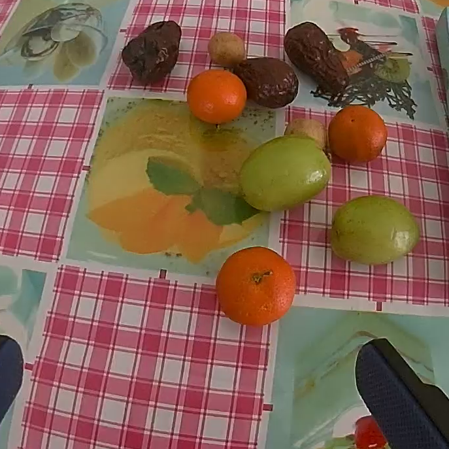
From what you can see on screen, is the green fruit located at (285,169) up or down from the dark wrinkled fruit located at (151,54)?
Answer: down
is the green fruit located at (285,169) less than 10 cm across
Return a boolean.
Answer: true
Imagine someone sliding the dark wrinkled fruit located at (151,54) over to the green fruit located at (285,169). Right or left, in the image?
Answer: right
